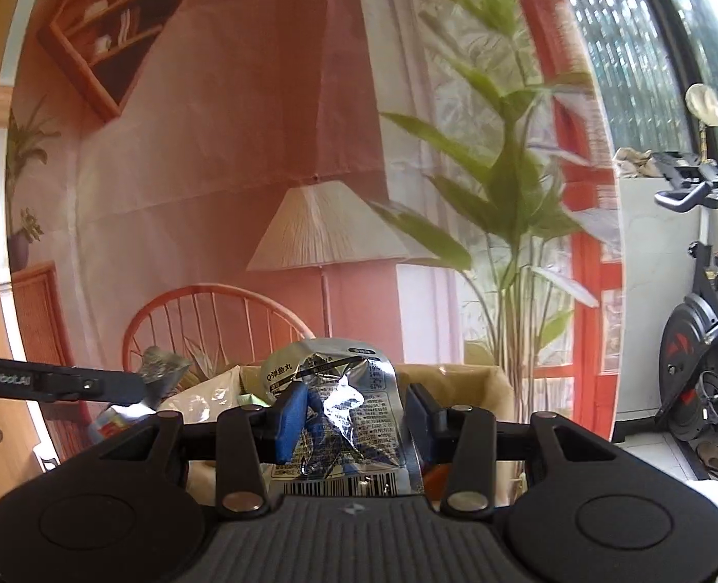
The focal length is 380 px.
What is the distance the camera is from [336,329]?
22.98 inches

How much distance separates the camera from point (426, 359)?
0.584 metres

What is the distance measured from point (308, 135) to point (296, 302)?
0.826ft

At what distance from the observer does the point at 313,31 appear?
1.694 feet

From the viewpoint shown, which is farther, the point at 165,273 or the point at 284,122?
the point at 165,273

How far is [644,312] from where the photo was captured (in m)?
1.274

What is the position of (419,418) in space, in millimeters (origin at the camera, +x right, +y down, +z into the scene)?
(18, 37, 109)

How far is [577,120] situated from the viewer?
1.678ft

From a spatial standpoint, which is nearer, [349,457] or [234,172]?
[349,457]

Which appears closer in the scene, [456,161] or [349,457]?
[349,457]

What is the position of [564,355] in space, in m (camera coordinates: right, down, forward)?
(0.333, 0.102, 0.557)

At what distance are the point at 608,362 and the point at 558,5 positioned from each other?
645mm

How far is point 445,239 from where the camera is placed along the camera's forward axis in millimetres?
556

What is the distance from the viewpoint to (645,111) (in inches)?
51.42

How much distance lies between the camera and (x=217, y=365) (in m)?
0.604

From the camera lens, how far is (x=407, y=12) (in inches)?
19.86

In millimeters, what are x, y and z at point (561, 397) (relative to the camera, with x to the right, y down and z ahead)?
(336, 175, 562)

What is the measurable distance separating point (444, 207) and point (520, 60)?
28.8 centimetres

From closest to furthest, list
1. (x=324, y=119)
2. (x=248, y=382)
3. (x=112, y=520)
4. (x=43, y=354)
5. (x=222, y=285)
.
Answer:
(x=112, y=520) < (x=248, y=382) < (x=324, y=119) < (x=222, y=285) < (x=43, y=354)

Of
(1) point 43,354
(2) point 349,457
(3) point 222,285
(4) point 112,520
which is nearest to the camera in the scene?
(4) point 112,520

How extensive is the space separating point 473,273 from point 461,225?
0.239ft

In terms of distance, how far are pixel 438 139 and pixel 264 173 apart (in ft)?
0.865

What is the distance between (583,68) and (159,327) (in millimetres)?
858
